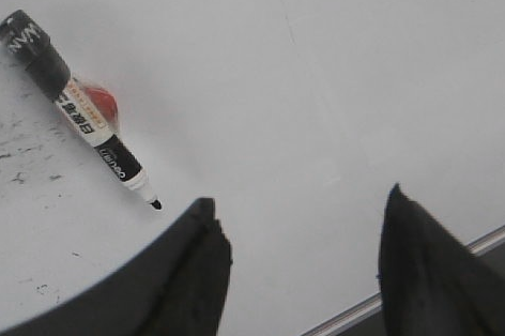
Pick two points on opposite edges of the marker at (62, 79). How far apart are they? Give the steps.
Real size ≈ 11.0 cm
Opposite edges: (7, 18), (145, 171)
Size in the image = √((145 − 7)² + (171 − 18)²) = 206 px
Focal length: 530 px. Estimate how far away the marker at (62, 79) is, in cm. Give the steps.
Depth = focal length × real size / size in the image = 530 × 11.0 / 206 = 28.3 cm
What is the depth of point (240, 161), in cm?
35.8
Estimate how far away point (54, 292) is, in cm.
34.6
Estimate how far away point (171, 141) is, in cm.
33.9
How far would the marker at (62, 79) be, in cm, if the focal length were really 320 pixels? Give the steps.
Depth = focal length × real size / size in the image = 320 × 11.0 / 206 = 17.1 cm
